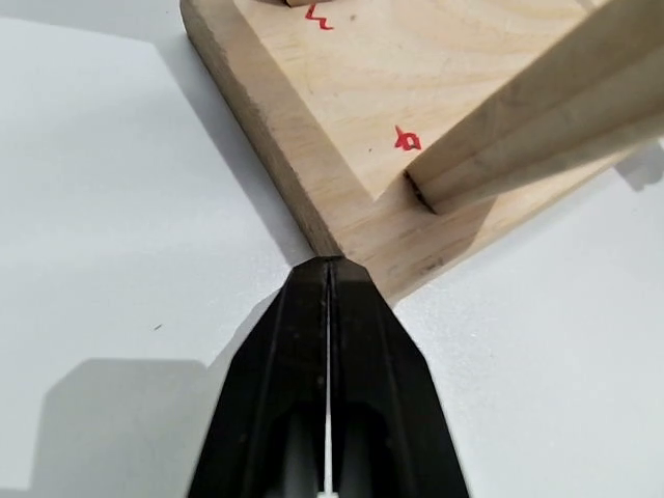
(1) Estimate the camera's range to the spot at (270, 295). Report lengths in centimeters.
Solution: 10.9 centimeters.
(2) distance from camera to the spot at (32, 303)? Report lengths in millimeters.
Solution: 94 millimeters.
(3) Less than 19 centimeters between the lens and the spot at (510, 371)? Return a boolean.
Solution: True
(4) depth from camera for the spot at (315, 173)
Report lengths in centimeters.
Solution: 9.9 centimeters.
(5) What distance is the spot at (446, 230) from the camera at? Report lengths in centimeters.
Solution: 10.3 centimeters.
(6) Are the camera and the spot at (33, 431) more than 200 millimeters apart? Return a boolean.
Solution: False
